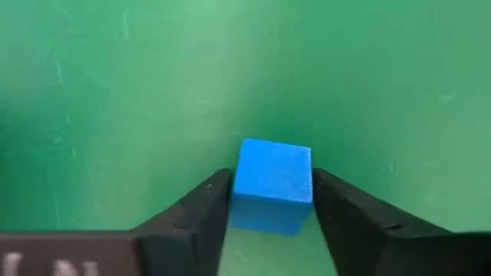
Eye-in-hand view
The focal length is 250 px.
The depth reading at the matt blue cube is 10 centimetres.
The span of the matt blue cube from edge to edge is 3 centimetres.
